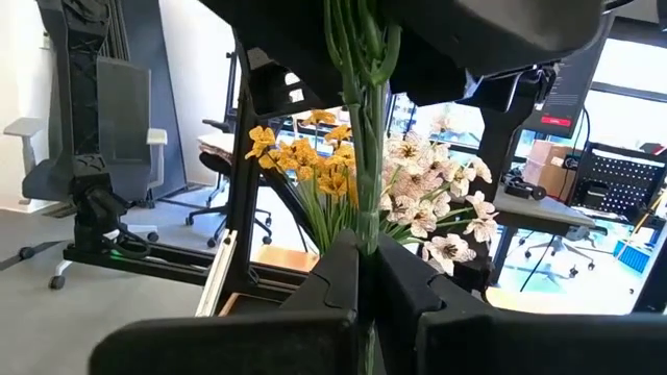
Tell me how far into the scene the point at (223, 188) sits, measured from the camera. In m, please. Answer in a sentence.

In camera coordinates, the point at (223, 188) has a depth of 3.10 meters.

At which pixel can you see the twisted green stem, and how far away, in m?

(364, 225), 0.10 meters

